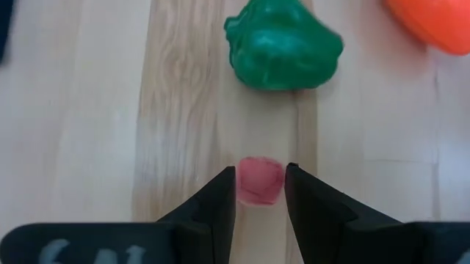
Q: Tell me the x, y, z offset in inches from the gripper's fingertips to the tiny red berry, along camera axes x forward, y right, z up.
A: (0.7, 0.1, -0.2)
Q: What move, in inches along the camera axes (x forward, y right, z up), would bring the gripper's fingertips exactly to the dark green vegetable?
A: (-0.2, 0.4, 2.3)
